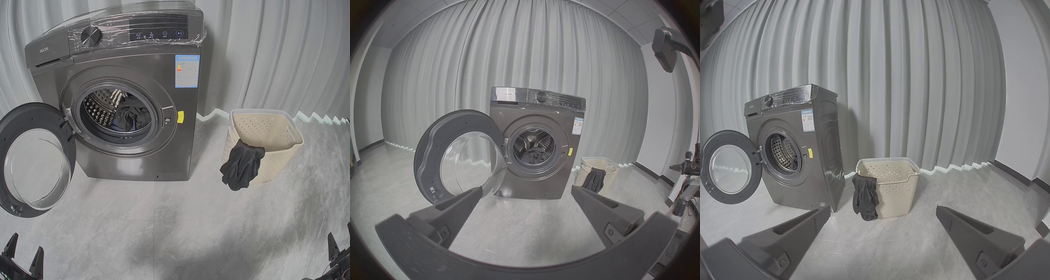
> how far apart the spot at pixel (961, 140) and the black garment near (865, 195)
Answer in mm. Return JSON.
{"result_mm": 1321}
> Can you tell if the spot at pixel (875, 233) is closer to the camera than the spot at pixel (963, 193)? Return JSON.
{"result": true}
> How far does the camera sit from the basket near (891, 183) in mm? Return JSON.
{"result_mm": 613}
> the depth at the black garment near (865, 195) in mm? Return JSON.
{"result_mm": 553}
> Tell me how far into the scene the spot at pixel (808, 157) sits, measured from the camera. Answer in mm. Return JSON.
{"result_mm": 599}
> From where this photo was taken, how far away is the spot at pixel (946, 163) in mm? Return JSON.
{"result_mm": 1243}
